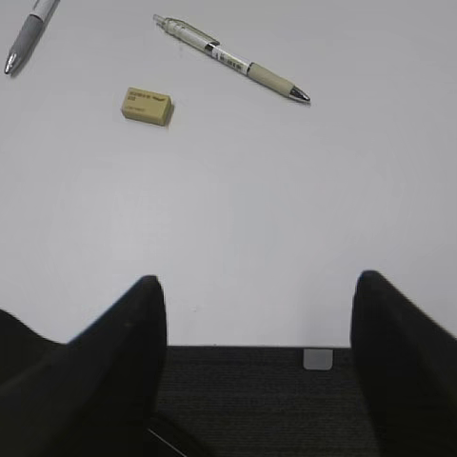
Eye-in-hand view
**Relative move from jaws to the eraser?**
It's 8.4cm to the left, 0.1cm up and 25.3cm forward.

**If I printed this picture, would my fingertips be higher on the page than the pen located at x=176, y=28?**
No.

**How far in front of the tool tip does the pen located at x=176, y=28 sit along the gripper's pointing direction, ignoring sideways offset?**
The pen located at x=176, y=28: 30.8cm.

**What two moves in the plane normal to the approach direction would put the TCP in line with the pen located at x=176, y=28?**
6.3cm to the left and 5.1cm up should do it.

